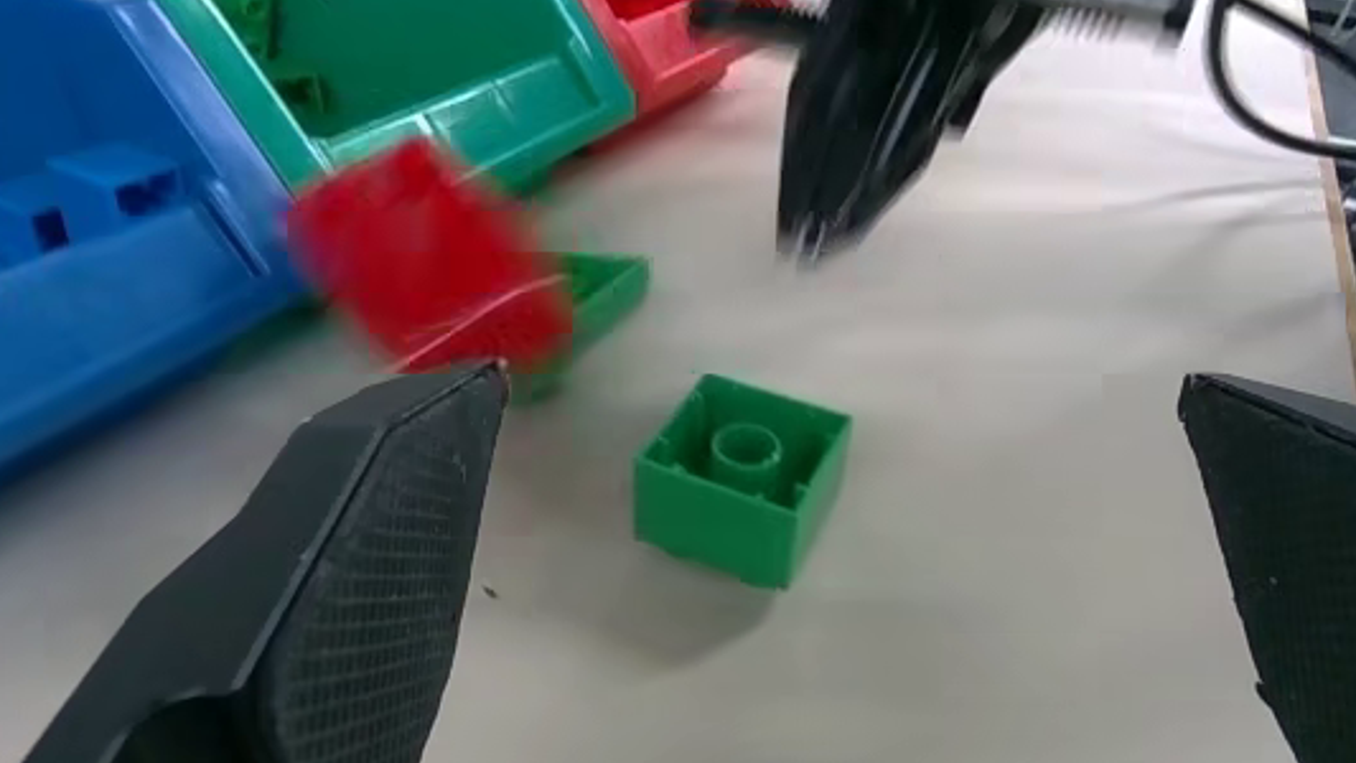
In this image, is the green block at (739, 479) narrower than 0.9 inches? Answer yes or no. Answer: No.
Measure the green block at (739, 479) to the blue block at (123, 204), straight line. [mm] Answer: roughly 128 millimeters
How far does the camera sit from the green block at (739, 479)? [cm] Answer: Maybe 17.8 centimeters.
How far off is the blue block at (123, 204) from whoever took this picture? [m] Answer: It's about 0.188 meters away.
